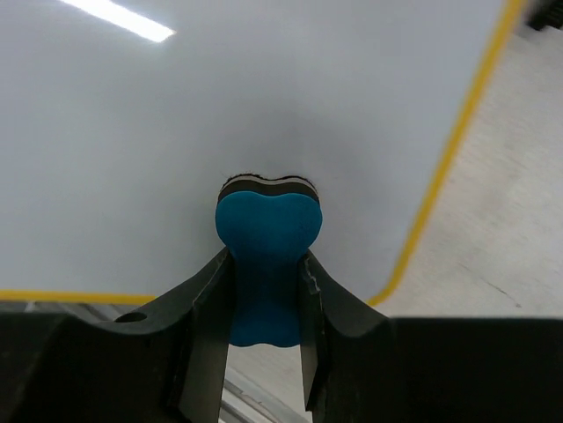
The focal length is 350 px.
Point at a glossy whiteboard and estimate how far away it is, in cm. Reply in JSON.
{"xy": [127, 128], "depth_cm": 22.7}
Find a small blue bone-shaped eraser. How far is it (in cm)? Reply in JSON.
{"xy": [268, 220], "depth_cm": 12.0}
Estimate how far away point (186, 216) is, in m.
0.232
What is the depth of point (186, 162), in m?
0.224
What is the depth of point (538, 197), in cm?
18.8
